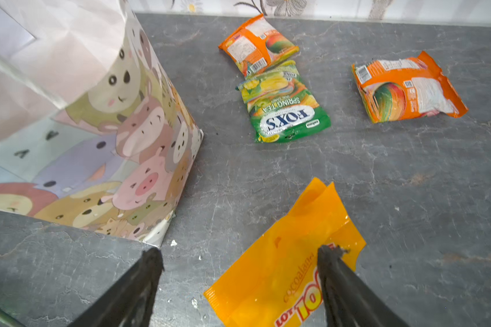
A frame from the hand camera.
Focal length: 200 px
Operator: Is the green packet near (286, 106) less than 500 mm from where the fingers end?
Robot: Yes.
